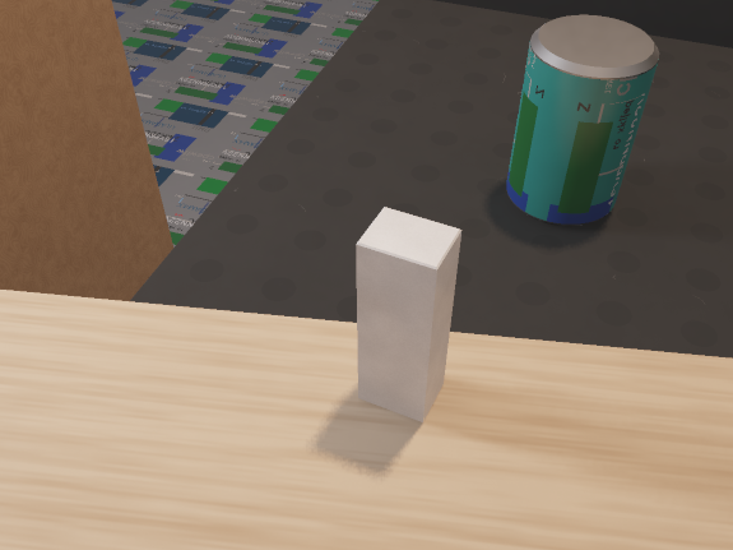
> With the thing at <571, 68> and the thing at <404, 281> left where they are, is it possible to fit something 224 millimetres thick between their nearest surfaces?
nope
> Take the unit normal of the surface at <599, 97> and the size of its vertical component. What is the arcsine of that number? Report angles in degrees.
0
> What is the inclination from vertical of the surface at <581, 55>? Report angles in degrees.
90
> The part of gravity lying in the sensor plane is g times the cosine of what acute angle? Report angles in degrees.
42
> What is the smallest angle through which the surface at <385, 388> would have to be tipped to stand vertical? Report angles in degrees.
0
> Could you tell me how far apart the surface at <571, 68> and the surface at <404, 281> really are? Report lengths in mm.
185
